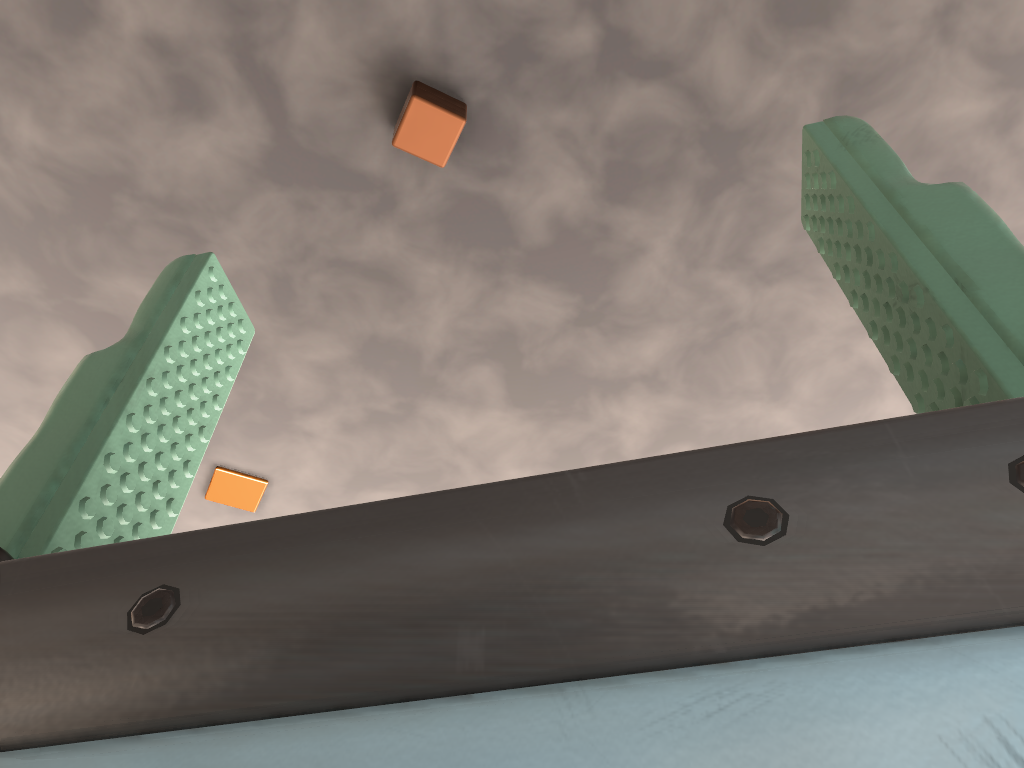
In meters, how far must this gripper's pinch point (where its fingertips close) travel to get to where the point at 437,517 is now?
0.092

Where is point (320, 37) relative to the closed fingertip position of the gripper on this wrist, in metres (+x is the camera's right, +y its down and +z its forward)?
(-0.093, -0.142, 0.234)

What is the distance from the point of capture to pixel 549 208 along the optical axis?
0.450 meters

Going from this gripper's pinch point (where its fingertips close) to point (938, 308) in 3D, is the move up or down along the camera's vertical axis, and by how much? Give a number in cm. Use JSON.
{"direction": "down", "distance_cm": 1.9}

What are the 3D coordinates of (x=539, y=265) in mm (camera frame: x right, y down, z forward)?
(17, -72, 475)

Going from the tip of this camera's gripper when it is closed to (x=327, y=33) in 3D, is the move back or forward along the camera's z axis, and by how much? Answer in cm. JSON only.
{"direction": "forward", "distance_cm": 23.3}

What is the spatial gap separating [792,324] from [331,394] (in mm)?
314

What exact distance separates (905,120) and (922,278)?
1.260ft

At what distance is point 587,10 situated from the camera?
1.245 ft

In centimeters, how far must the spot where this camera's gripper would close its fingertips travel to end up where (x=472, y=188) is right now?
30.2

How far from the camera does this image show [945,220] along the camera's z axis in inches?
4.09

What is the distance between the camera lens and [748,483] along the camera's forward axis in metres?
0.062

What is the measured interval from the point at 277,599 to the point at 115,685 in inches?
0.53

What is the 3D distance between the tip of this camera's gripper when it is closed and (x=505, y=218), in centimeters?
31.1

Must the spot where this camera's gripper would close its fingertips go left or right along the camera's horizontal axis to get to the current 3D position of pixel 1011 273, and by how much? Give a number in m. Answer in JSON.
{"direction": "right", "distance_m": 0.061}

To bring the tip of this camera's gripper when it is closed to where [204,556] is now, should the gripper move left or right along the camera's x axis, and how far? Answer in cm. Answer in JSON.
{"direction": "left", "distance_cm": 2.6}

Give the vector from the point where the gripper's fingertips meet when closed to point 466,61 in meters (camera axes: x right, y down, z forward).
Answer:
(-0.021, -0.135, 0.244)

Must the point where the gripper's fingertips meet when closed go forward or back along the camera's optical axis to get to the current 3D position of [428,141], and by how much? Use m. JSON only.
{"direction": "forward", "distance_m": 0.248}

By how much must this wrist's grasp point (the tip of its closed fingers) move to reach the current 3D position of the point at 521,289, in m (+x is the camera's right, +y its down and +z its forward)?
(0.007, -0.031, 0.337)

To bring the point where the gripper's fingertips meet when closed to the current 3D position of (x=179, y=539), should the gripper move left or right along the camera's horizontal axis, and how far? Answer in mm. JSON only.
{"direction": "left", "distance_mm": 29}
